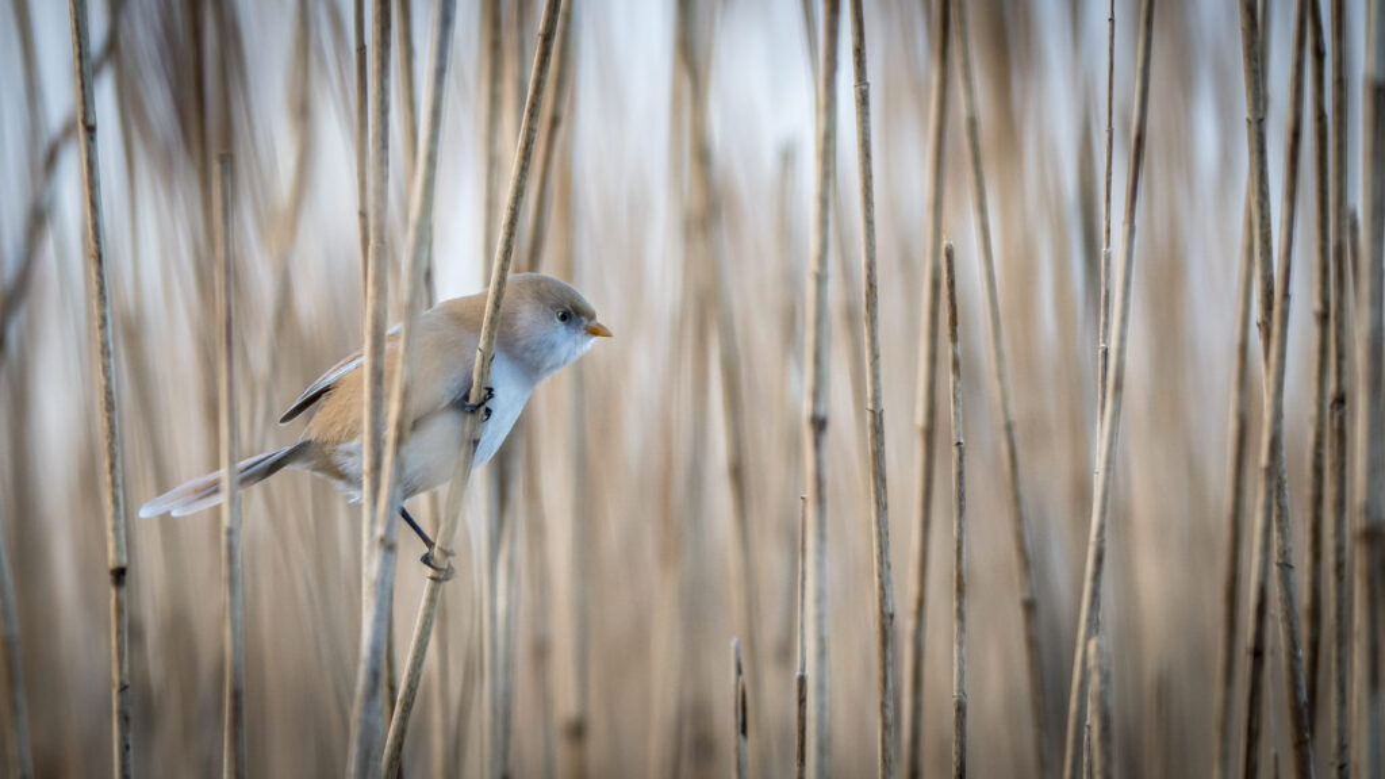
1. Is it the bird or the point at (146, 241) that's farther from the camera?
The point at (146, 241).
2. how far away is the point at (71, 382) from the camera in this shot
0.475 metres.
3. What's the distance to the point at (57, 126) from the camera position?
0.425 metres.
